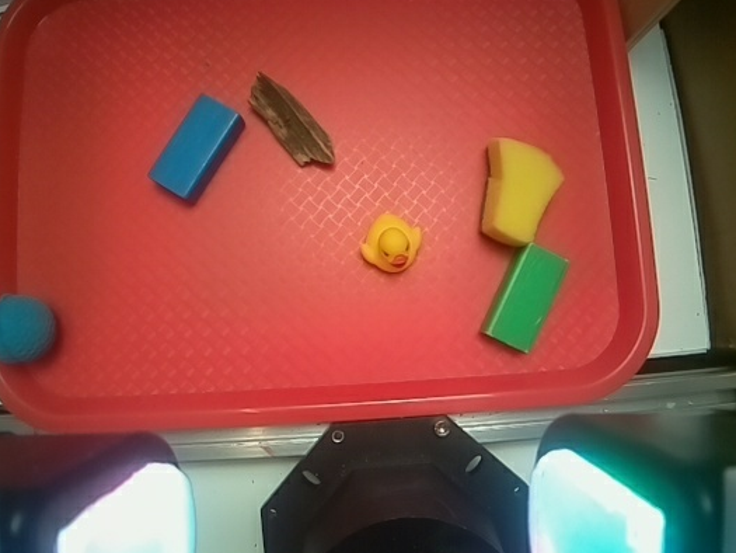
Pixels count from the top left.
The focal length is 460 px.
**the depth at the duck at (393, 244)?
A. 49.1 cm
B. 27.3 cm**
B

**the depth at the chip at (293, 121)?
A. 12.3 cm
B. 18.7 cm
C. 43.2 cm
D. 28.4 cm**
D

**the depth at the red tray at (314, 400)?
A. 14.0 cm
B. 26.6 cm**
B

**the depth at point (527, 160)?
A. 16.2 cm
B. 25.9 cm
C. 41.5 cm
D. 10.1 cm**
B

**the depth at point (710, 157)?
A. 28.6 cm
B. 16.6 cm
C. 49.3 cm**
A

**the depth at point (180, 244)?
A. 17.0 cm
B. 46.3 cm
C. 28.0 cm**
C

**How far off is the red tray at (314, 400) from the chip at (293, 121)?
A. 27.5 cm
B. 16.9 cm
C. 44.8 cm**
B

